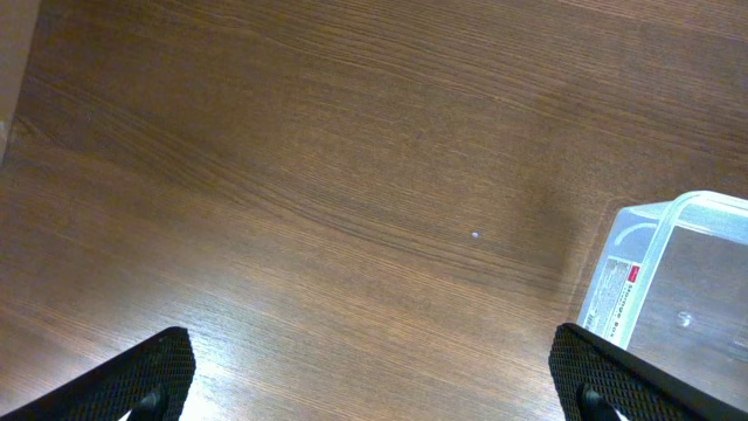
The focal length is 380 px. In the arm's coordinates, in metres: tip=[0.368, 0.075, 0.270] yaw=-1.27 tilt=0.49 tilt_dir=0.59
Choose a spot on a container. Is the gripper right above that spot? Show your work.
Container: at (666, 302)
Going straight down, the gripper lands at: (416, 249)
Offset right in the picture ≈ 0.228 m
Offset up in the picture ≈ -0.042 m
Picture right, in the arm's axes = (cos(yaw), sin(yaw)) = (cos(-1.27), sin(-1.27)) = (0.296, -0.955)
Picture up, in the arm's axes = (-sin(yaw), cos(yaw)) = (0.955, 0.296)
Move = offset right × picture right + offset up × picture up = 0.228 × (0.296, -0.955) + (-0.042) × (0.955, 0.296) = (0.027, -0.230) m
Target = tip + move = (0.368, 0.075) + (0.027, -0.230) = (0.395, -0.155) m
Distance to move = √(0.027² + (-0.230)²) = 0.232 m
Lined up (within 0.02 m)? 0.232 ≥ 0.02, so no
